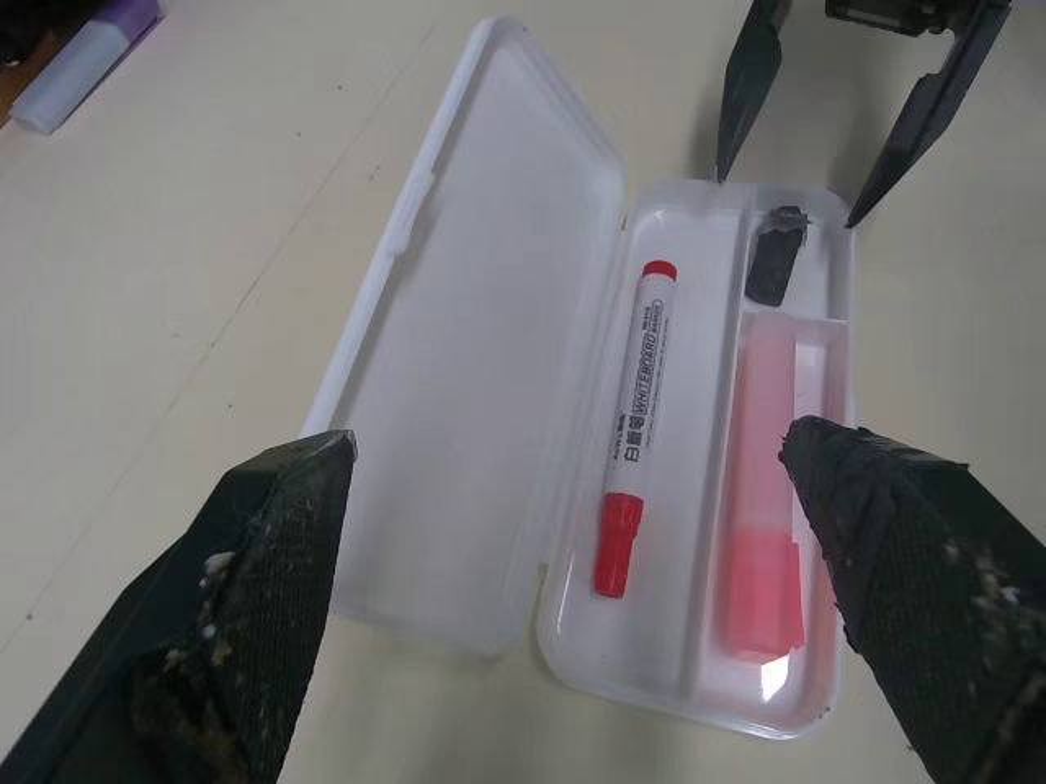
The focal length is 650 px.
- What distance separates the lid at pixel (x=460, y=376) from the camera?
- 184 mm
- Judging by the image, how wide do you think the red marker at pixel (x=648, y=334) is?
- 13 mm
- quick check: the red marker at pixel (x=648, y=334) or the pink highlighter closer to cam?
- The pink highlighter
